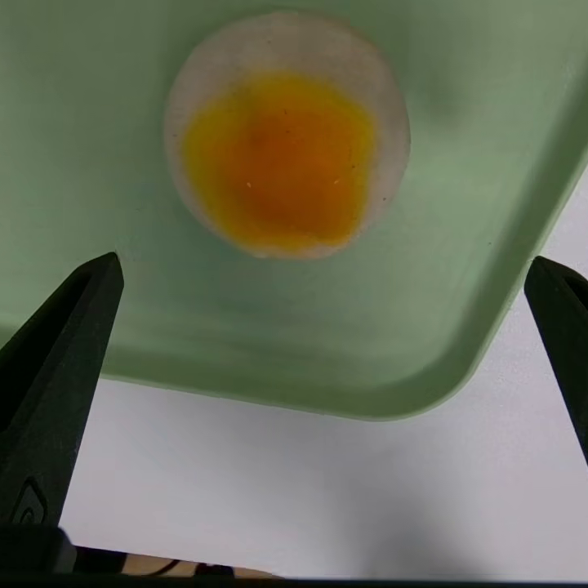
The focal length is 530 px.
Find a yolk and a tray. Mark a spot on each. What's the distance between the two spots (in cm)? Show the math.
Yolk: at (277, 148), depth ≈ 12.6 cm
Tray: at (346, 336), depth ≈ 20.0 cm
Gap across the image ≈ 5.7 cm
Depth gap = 20.0 - 12.6 = 7.4 cm
Straight-line distance = sqrt(gap across the image^2 + depth gap^2) = sqrt(5.7^2 + 7.4^2) = 9.3 cm
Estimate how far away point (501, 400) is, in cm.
21.7
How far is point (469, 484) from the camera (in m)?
0.246
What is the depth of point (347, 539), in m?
0.271
